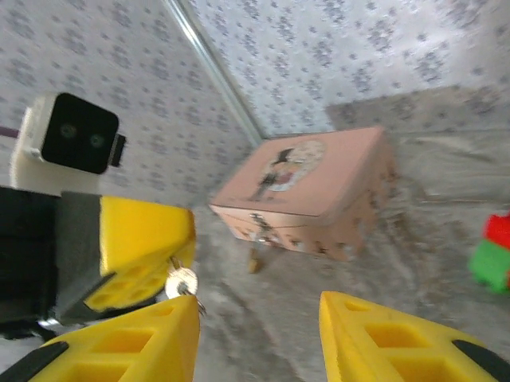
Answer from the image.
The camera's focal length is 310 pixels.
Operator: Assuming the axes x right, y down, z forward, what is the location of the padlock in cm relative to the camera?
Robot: (-0.2, 10.7, 46.4)
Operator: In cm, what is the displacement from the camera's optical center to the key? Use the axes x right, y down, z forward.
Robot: (-2.5, 3.0, 10.4)
